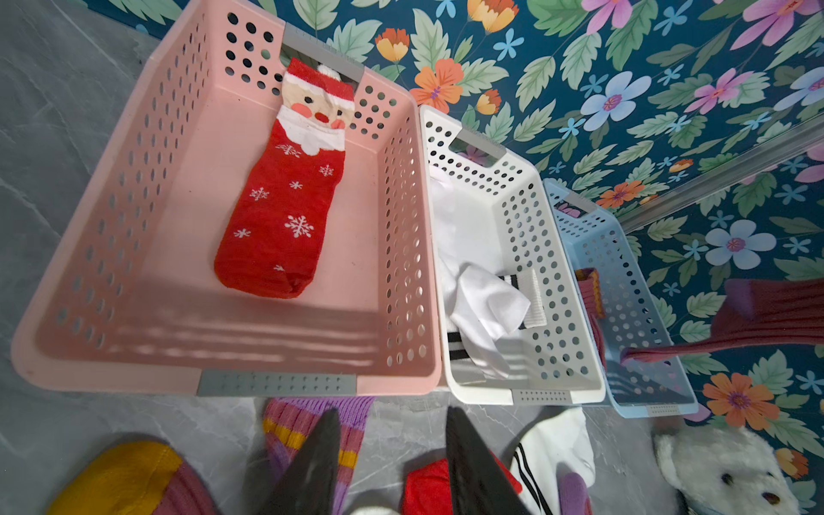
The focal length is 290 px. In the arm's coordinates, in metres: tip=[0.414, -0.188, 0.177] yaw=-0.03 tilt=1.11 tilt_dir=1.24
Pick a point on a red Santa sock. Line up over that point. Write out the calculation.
Red Santa sock: pixel (286, 201)
Spot straight below the gripper: (290, 439)
Error right in the image ≈ -0.042 m
Error up in the image ≈ 0.181 m
Image right, in the arm's axes = (cos(yaw), sin(yaw)) = (cos(-0.03), sin(-0.03)) = (1.000, -0.030)
Image up, in the arm's axes = (-sin(yaw), cos(yaw)) = (0.030, 1.000)
Move = error right * image right + error up * image up = -0.042 * (1.000, -0.030) + 0.181 * (0.030, 1.000) = (-0.037, 0.182) m
Target = tip + move = (0.414, -0.188) + (-0.037, 0.182) = (0.377, -0.006) m
Length of the move = sqrt((-0.037)^2 + 0.182^2) = 0.186 m
Lined up before the move (within 0.02 m)? 0.186 >= 0.02, so no
